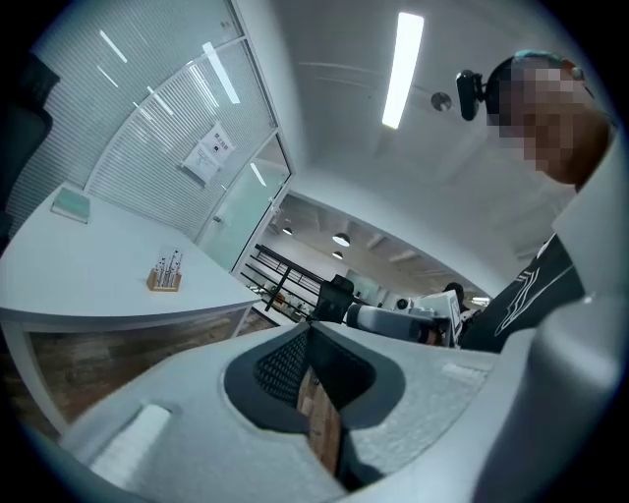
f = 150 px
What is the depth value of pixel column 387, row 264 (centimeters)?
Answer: 520.2 centimeters.
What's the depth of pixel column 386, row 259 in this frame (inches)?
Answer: 203.3 inches.
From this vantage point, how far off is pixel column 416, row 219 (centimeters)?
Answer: 224.6 centimeters.
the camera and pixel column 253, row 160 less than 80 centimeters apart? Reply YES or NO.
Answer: NO.
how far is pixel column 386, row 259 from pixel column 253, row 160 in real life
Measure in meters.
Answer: 5.194 meters.
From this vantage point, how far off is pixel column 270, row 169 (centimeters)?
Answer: 201.3 centimeters.
